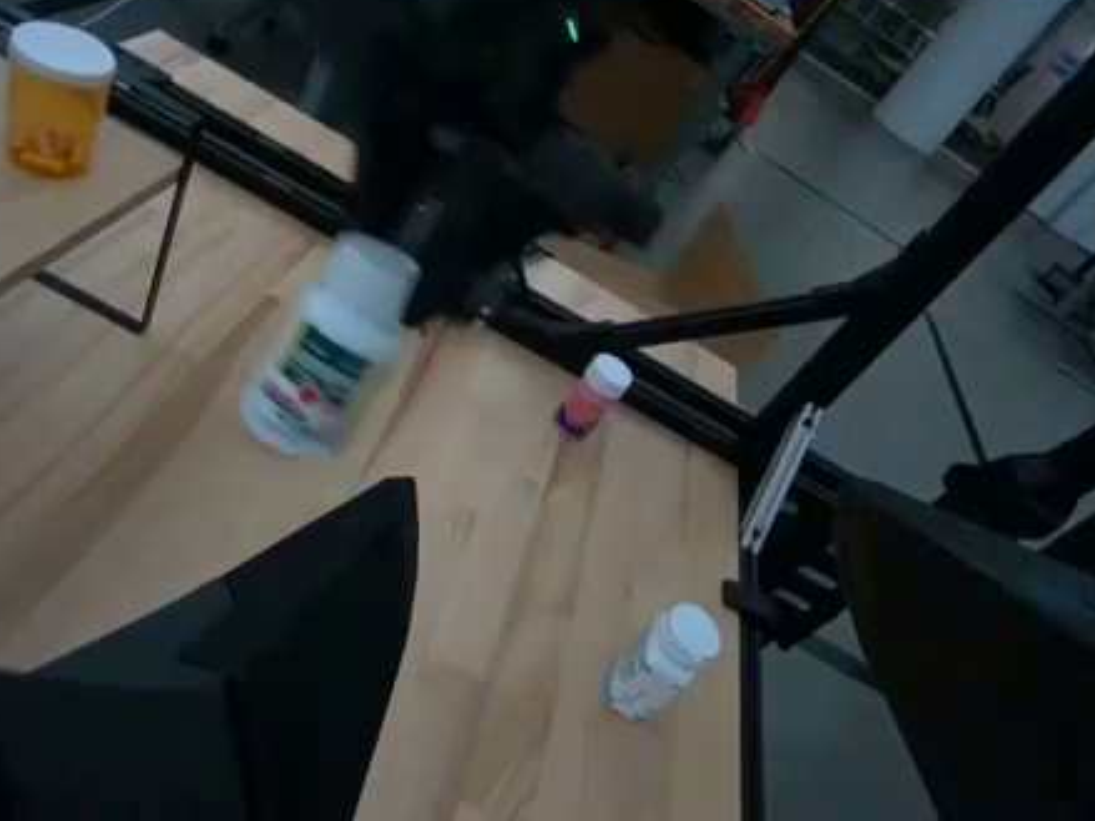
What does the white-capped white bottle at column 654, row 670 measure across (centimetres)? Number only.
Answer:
4.1
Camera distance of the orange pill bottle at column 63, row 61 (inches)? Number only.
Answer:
15.4
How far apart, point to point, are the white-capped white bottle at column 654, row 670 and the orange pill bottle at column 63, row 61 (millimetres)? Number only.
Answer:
480
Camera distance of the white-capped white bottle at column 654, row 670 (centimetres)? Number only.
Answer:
52.5
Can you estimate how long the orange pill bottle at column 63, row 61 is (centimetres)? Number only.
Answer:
7.5
